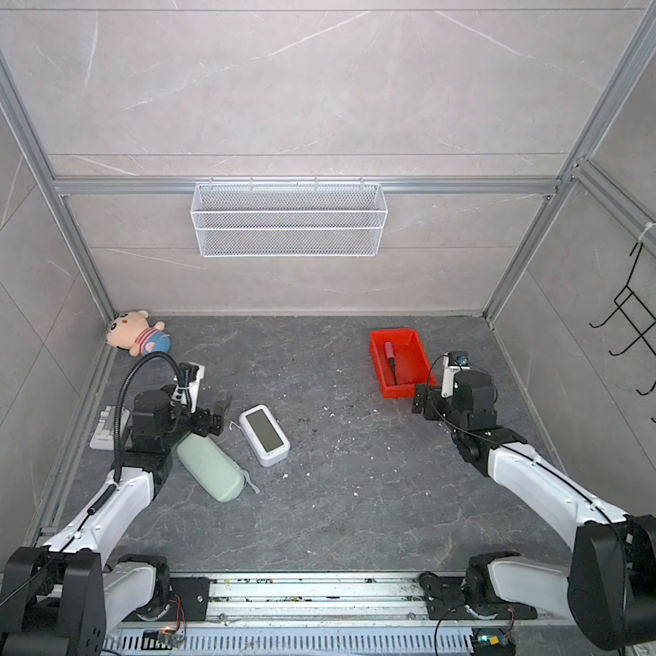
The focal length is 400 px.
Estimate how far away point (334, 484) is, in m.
0.90
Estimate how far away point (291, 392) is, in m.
1.05
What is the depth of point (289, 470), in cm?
91.7
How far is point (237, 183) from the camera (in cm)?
91.5
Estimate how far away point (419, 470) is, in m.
0.92
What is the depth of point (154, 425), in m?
0.65
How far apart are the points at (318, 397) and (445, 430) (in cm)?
32.5
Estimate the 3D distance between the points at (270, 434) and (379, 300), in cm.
56.5
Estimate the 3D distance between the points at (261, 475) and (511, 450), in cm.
52.0
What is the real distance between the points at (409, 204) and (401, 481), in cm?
66.9
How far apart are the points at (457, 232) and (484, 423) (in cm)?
58.8
